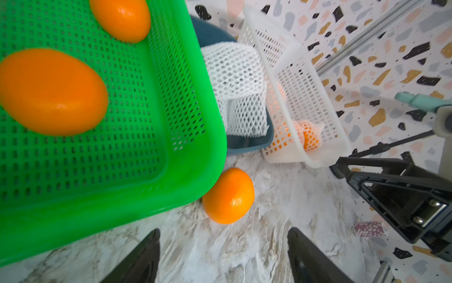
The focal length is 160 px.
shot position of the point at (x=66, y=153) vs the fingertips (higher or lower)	higher
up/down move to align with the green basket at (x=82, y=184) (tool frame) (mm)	down 20
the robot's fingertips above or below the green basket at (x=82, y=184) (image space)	below
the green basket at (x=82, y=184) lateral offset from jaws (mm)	left 149
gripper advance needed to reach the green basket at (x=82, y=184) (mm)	71
